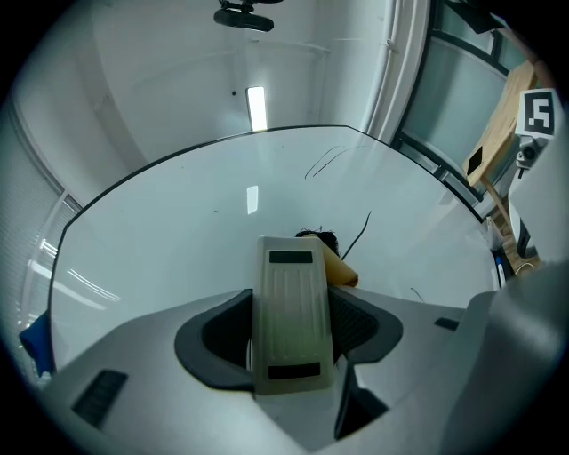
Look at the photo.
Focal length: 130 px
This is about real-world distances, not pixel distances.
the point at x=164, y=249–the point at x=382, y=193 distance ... 364 mm
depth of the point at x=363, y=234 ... 164 mm
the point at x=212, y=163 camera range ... 242 mm
